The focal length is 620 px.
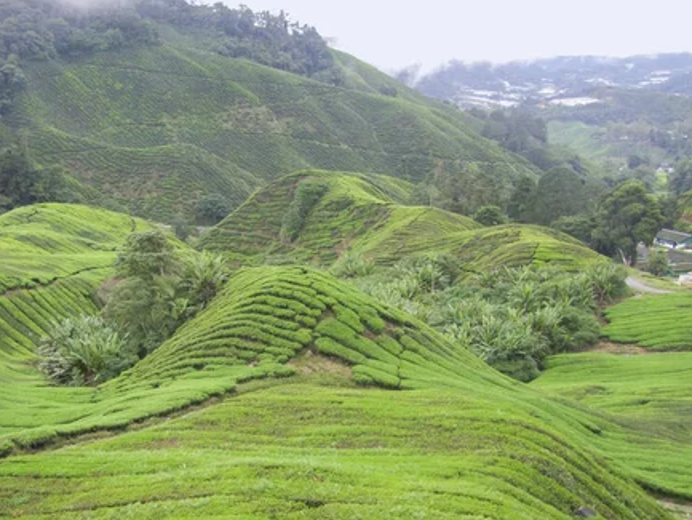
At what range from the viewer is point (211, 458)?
15.9m

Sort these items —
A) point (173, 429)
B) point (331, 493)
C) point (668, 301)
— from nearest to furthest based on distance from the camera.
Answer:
point (331, 493) → point (173, 429) → point (668, 301)

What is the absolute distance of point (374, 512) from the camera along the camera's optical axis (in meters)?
12.0

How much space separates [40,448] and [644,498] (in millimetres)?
18083

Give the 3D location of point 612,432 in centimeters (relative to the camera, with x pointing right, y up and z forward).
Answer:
(1141, -745, 2736)

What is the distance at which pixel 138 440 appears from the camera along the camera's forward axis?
59.3ft

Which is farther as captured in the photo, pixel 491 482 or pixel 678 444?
pixel 678 444

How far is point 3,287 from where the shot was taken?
4295cm

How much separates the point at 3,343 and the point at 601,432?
116 feet

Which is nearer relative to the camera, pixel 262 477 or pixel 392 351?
pixel 262 477

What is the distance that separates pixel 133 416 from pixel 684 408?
27.4 m

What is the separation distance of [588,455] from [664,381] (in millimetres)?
24765

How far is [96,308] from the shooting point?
1972 inches

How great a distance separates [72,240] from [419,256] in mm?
41780

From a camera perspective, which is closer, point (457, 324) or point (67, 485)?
point (67, 485)

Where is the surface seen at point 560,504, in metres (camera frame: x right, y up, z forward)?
(5.02, -5.77, 14.82)

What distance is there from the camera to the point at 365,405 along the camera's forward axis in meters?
20.3

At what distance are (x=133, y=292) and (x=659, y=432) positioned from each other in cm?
2629

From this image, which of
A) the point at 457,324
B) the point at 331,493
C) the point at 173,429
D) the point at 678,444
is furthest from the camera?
the point at 457,324

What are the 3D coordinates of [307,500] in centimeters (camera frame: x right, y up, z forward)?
(-80, -498, 1268)

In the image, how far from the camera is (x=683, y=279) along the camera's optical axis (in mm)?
82149

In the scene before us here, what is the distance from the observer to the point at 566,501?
14999 millimetres

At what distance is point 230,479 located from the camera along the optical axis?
45.8ft
